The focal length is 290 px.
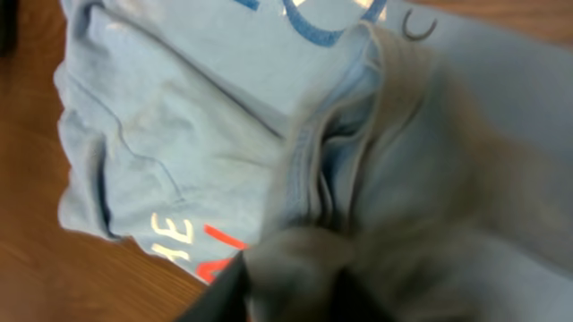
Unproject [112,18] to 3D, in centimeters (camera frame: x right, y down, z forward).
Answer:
(-12.3, -10.2, 20.7)

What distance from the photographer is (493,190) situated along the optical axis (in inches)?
4.95

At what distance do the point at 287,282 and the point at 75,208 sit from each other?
0.810 feet

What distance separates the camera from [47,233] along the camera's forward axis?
13.01 inches

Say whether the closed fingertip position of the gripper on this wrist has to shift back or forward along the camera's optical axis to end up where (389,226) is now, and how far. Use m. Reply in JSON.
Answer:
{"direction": "forward", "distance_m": 0.045}

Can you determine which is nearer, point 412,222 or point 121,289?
point 412,222

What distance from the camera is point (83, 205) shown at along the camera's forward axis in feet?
0.800

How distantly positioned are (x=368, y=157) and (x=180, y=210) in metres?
0.144

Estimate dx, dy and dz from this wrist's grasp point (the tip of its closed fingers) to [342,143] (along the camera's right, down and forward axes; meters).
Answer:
(0.027, -0.042, 0.039)

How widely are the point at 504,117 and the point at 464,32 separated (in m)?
0.042

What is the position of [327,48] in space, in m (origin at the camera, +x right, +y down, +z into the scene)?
(0.023, -0.060, 0.155)

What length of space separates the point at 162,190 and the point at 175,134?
0.045 metres

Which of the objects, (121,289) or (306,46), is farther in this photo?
(121,289)

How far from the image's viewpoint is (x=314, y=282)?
84 millimetres

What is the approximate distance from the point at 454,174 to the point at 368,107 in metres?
0.049

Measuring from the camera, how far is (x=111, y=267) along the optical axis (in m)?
0.282

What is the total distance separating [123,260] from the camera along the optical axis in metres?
0.271

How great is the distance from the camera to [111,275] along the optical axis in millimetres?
283

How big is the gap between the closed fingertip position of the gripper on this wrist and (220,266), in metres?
0.134

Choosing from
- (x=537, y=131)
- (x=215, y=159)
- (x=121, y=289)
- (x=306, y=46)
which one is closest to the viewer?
(x=537, y=131)

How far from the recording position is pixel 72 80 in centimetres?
22.9

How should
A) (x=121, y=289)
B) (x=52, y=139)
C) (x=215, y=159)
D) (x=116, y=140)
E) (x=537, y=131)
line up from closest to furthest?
(x=537, y=131) < (x=215, y=159) < (x=116, y=140) < (x=121, y=289) < (x=52, y=139)

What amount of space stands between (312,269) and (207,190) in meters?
0.130

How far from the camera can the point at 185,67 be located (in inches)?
7.46

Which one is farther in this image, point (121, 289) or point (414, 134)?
point (121, 289)

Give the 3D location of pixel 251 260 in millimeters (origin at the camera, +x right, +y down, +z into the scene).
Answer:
(-10, 29, 84)

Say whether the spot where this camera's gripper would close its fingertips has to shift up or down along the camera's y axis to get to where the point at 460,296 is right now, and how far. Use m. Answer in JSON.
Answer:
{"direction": "down", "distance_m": 0.029}
